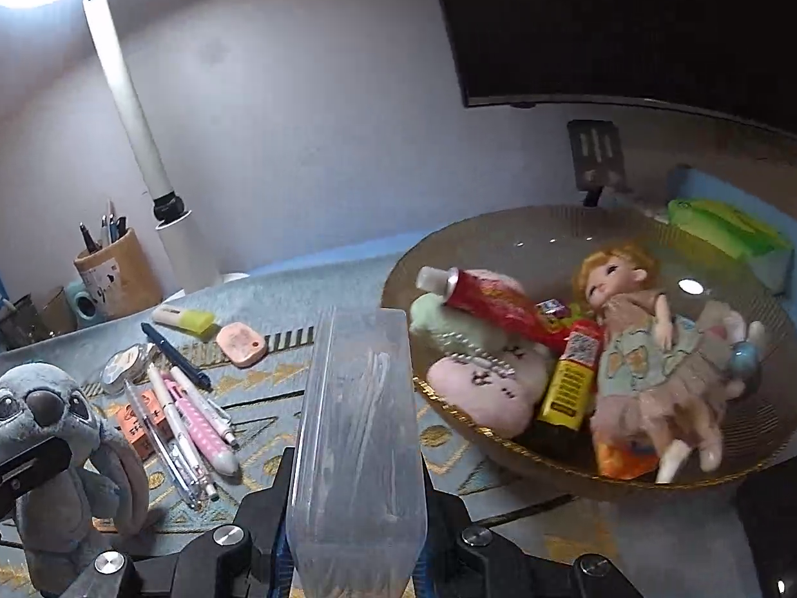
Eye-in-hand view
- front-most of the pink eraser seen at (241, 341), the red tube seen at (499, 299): The red tube
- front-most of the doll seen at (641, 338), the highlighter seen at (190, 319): The doll
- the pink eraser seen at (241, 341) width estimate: 3.4 centimetres
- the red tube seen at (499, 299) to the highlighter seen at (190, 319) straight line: 28.4 centimetres
